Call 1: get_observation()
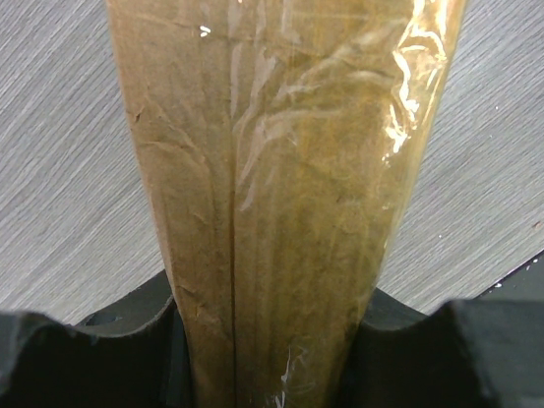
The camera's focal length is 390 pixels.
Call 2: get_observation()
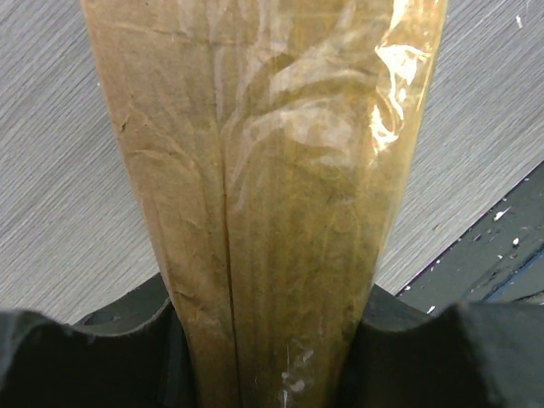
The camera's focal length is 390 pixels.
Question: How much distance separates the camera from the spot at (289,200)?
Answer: 0.064 m

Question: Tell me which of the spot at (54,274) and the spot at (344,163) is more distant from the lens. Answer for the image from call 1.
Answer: the spot at (54,274)

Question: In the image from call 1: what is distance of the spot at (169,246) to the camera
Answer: 0.077 m

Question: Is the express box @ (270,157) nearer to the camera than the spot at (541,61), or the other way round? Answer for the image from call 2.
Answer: the express box @ (270,157)

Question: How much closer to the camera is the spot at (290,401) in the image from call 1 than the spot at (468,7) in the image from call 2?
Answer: 0.173 m

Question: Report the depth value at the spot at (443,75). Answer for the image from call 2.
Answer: 0.263 m

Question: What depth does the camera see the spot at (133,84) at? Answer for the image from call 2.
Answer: 0.061 m

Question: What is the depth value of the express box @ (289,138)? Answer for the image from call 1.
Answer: 0.062 m

